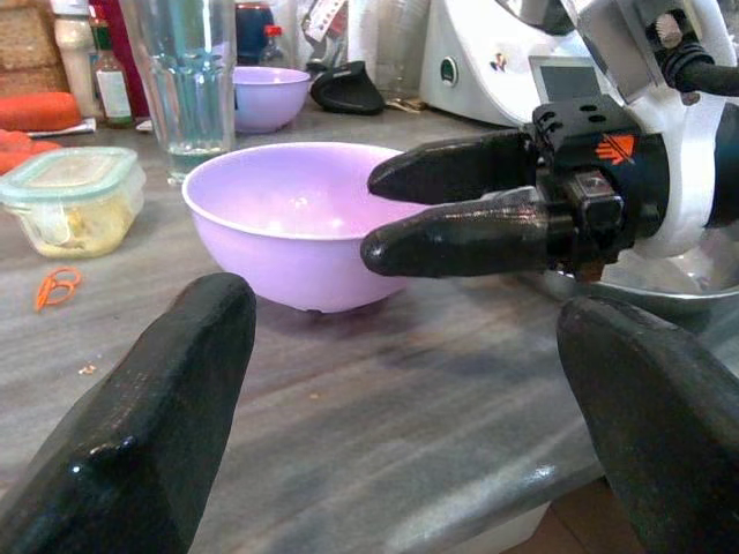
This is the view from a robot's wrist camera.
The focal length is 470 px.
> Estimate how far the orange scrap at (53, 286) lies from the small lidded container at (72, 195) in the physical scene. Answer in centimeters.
About 5.2 cm apart.
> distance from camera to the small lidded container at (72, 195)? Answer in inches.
It's about 10.3 in away.
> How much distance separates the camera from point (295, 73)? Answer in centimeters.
Depth: 59.8 cm.
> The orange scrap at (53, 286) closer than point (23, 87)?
yes
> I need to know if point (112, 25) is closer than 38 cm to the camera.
no
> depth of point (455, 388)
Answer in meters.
That's 0.199 m.
